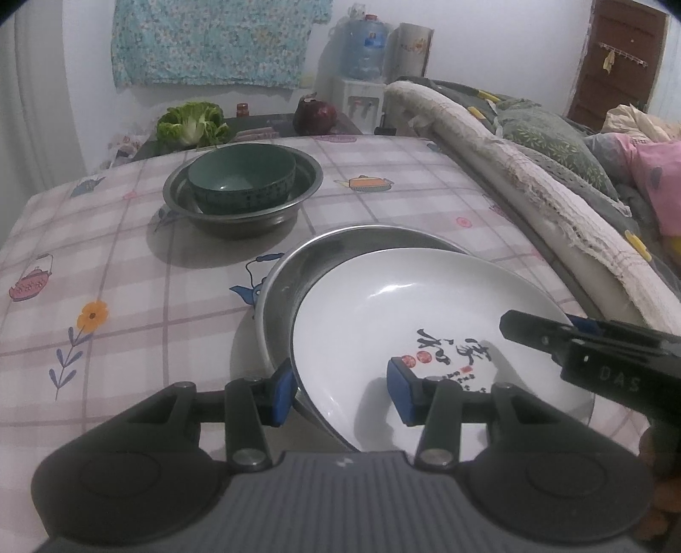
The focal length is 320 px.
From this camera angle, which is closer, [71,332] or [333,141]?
[71,332]

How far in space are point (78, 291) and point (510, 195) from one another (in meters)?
0.594

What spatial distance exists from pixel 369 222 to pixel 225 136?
0.459 meters

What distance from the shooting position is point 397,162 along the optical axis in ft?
1.561

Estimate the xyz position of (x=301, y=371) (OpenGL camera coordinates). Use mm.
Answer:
(-19, -37, -141)

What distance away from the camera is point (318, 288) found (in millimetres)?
184

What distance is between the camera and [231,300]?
25.2cm

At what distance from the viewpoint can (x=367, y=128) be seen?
1.859 meters

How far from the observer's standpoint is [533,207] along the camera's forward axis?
40.1 cm

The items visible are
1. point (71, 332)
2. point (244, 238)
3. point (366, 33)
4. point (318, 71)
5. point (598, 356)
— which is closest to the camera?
point (598, 356)

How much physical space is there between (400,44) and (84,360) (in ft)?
7.120

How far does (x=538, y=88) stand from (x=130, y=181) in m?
2.968

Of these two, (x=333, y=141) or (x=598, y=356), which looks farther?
(x=333, y=141)

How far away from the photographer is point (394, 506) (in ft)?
0.150

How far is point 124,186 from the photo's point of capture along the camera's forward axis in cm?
37.1

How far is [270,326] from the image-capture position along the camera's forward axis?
0.654 feet

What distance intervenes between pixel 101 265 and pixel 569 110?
3.434m

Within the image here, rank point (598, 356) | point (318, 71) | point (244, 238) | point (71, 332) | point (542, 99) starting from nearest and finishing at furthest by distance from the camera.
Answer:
point (598, 356), point (71, 332), point (244, 238), point (318, 71), point (542, 99)

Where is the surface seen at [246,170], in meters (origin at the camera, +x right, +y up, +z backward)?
(-0.112, 0.139, -0.340)

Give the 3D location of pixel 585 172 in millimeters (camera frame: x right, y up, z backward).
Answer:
(476, 232, -454)

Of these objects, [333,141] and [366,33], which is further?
[366,33]

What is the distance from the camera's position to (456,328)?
0.206 m

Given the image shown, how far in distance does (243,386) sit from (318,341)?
0.073 metres
